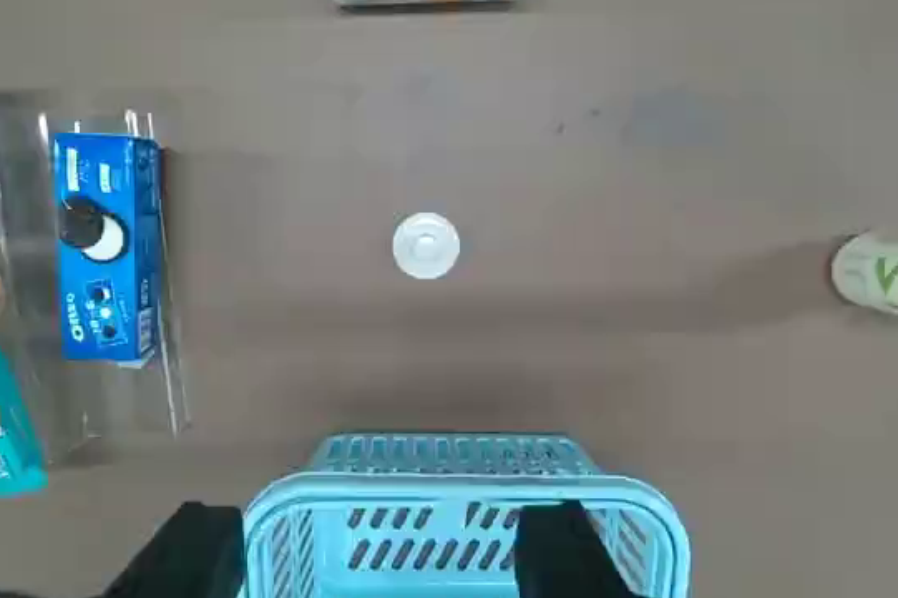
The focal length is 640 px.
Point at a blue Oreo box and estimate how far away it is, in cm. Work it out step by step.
Pixel: (108, 173)
Opposite edges: (106, 134), (110, 358)
Size in the image = sqrt((110 - 106)**2 + (358 - 134)**2) = 224 px
Real size ~ 17.2 cm
Distance from the camera = focal length * real size / size in the image = 640 * 17.2 / 224 = 49.1 cm
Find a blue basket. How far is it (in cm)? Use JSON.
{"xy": [377, 597], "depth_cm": 63.4}
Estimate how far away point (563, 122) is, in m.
0.56
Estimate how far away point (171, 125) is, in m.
0.55
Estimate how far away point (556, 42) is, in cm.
54.6
